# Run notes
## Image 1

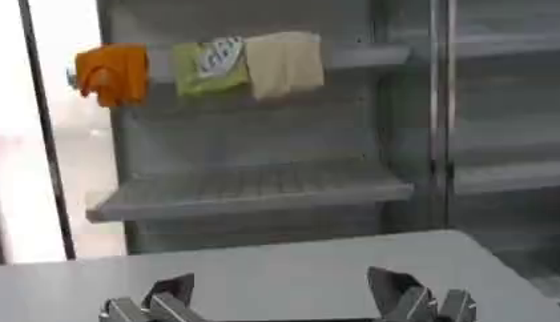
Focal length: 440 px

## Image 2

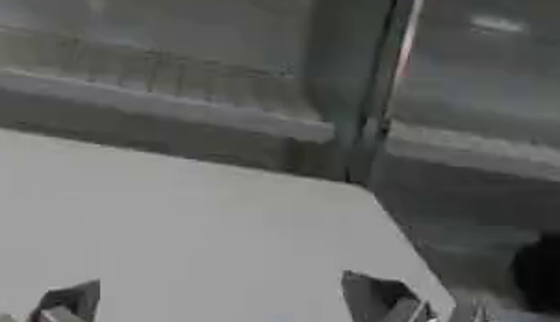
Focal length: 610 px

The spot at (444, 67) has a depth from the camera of 1.62 m.
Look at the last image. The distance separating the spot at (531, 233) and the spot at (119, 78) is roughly 1.24 m.
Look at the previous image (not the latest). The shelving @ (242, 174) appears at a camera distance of 1.43 m.
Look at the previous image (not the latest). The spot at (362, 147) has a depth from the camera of 1.55 m.
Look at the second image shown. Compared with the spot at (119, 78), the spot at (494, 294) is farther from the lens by 0.31 m.
